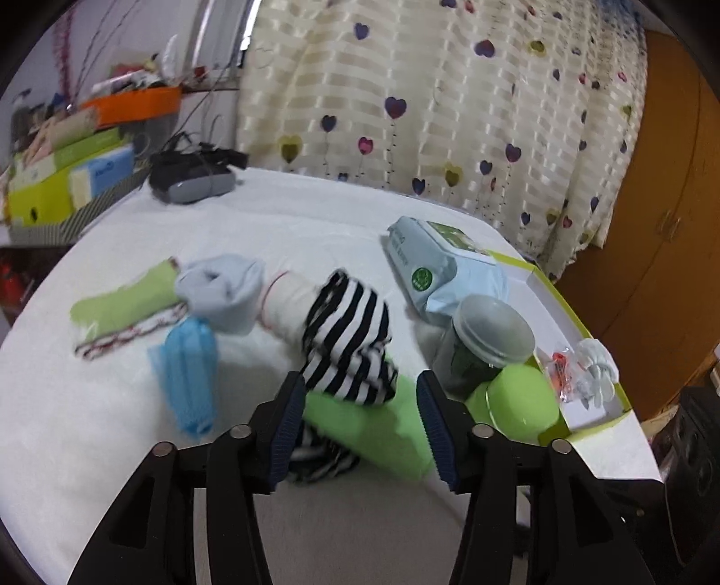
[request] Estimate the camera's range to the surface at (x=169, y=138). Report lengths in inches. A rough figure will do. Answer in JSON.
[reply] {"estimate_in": 21}
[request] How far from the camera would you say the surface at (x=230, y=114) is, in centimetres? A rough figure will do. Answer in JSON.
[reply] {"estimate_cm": 55}
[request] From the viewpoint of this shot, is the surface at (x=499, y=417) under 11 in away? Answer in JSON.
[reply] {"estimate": true}
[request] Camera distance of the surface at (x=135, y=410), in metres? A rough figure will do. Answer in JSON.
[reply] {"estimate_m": 0.12}
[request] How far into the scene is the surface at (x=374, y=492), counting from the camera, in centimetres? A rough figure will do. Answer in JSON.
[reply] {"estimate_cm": 13}
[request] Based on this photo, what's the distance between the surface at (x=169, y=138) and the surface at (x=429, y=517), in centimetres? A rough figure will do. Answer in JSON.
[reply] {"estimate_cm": 93}
